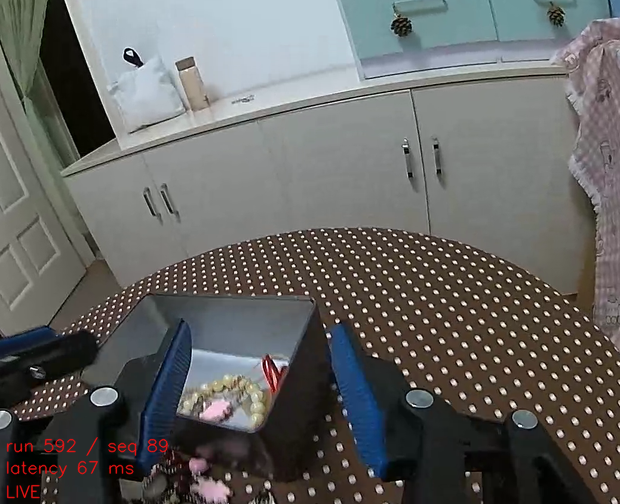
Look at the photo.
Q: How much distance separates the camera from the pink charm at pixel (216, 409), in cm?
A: 23.3 centimetres.
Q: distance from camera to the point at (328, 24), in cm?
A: 105.5 centimetres.
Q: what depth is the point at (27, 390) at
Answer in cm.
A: 11.2 centimetres.
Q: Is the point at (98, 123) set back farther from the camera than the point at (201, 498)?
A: Yes.
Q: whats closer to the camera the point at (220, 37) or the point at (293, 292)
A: The point at (293, 292).
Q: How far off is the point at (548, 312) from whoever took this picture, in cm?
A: 23.2 centimetres.
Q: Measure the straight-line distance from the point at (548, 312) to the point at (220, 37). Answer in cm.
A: 129.4 centimetres.
